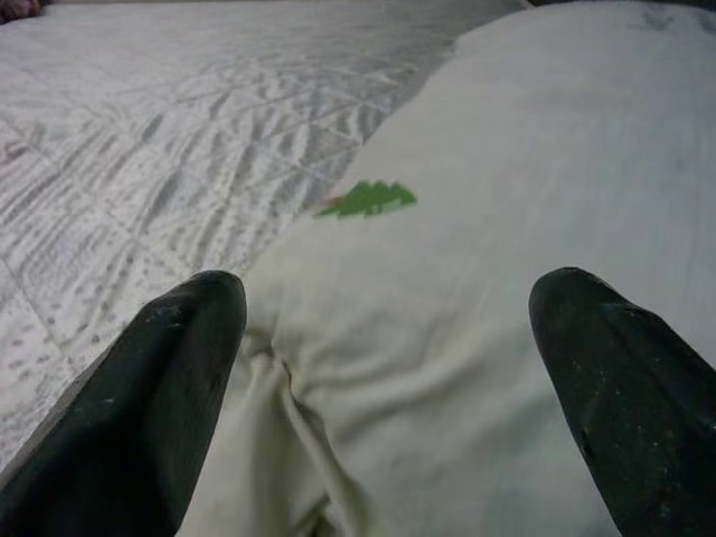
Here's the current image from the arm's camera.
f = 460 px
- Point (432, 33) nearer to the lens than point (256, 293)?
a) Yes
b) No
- b)
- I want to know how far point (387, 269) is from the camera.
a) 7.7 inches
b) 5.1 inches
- a)
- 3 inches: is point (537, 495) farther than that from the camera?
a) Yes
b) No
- a)
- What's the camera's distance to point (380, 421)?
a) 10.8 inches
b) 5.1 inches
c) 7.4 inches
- c)
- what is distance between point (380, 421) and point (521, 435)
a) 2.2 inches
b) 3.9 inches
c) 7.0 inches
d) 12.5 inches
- a)
